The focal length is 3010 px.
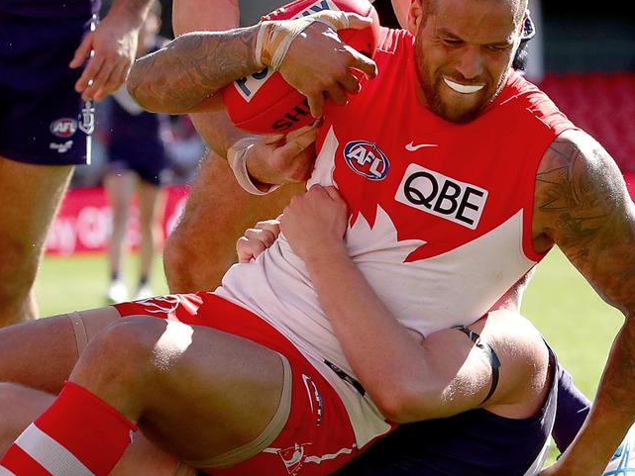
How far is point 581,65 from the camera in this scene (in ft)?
212

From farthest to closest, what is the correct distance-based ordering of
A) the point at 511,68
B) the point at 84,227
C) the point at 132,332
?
the point at 84,227 → the point at 511,68 → the point at 132,332

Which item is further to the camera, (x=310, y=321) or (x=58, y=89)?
(x=58, y=89)

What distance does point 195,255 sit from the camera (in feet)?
30.5

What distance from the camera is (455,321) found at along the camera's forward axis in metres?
6.44

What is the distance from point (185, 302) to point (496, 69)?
825 millimetres

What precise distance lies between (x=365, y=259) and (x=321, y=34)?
0.50 m

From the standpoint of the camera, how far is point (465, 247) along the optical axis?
6.36 metres

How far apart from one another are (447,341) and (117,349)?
822mm

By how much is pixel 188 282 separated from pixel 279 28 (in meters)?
2.89

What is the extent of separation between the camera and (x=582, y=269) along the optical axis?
6431mm

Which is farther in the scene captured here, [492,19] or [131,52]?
[131,52]

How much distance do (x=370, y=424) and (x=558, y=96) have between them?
54.5 metres

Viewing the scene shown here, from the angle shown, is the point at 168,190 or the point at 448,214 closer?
the point at 448,214

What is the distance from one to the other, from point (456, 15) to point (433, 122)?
1.23 ft

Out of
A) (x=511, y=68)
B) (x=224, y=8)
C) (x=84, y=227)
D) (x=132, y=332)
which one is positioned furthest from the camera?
(x=84, y=227)

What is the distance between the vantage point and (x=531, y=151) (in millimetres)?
6270

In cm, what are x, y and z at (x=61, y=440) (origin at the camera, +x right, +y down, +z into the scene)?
(-48, 38, 568)

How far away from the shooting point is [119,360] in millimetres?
5697

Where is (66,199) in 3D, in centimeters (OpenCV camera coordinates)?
(-332, -51, 3972)

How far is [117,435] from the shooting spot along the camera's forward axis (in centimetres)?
569

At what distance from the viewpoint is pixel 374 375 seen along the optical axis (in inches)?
239

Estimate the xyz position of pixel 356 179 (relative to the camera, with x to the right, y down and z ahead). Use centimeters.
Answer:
(8, -13, 662)
